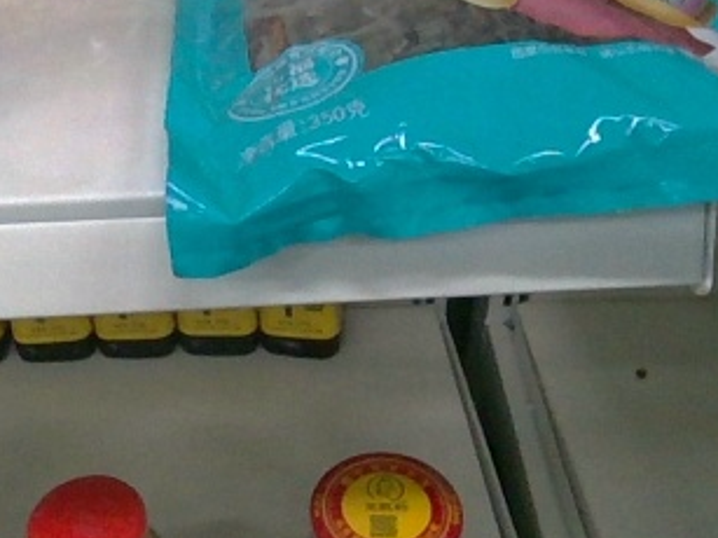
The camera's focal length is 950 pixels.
The surface at (302, 78) is it farther from camera than the surface at (501, 506)? Format: JSON -> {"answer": false}
Estimate how far from the lens the surface at (312, 183) is. I need it in cm. Format: JSON -> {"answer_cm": 25}
Can you estimate how far the surface at (312, 183) is from the surface at (26, 352) in cm? Format: JSON -> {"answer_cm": 49}
Check if the surface at (26, 352) is closer to camera than the surface at (94, 263). Format: JSON -> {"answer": false}
Estimate how far from the lens the surface at (141, 265) is. I need it in cm. Format: JSON -> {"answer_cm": 28}
